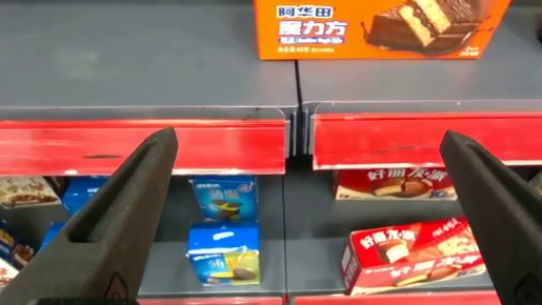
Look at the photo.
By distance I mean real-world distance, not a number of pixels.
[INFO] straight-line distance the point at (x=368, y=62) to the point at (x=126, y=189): 8.6 inches.
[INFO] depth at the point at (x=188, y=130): 9.2 inches.
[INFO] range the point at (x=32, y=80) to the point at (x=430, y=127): 11.0 inches.
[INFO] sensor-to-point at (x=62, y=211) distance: 25.0 inches.
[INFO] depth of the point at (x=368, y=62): 10.3 inches.
